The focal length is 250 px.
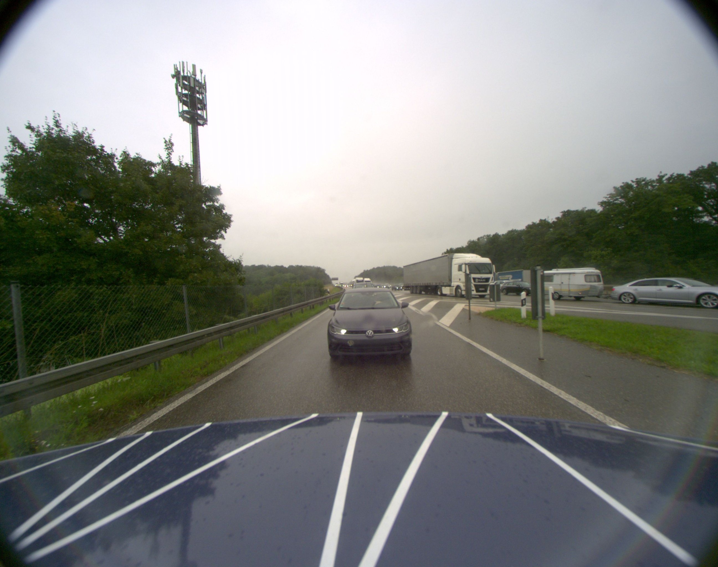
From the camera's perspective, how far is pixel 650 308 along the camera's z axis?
11896mm

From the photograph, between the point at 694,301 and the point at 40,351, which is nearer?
the point at 40,351

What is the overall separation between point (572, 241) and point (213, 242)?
305 feet

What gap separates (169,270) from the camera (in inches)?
348

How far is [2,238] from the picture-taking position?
5.62 meters

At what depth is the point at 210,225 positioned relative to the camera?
32.7ft

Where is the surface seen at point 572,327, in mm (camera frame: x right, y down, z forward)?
(6245, 1199, 7433)

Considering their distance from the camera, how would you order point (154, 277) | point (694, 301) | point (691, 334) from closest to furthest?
point (691, 334) → point (154, 277) → point (694, 301)

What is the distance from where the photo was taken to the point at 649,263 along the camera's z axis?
5356 cm

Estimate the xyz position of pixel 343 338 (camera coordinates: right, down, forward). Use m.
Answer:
(-0.32, 0.97, 4.73)

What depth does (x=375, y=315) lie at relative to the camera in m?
5.93

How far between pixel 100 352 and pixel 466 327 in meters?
10.1

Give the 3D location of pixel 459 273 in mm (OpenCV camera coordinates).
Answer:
(8643, -1092, 21951)

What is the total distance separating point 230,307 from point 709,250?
9923 cm

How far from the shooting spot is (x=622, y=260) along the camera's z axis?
197 feet

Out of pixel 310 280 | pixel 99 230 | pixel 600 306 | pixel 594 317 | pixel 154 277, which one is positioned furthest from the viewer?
pixel 310 280

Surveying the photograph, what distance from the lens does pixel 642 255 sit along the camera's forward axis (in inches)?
2232

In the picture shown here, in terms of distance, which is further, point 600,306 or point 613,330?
point 600,306

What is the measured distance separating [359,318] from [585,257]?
99.8m

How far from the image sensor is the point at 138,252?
22.7 feet

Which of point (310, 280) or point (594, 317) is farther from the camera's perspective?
point (310, 280)

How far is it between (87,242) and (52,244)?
61 cm

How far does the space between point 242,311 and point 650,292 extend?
19.1 metres
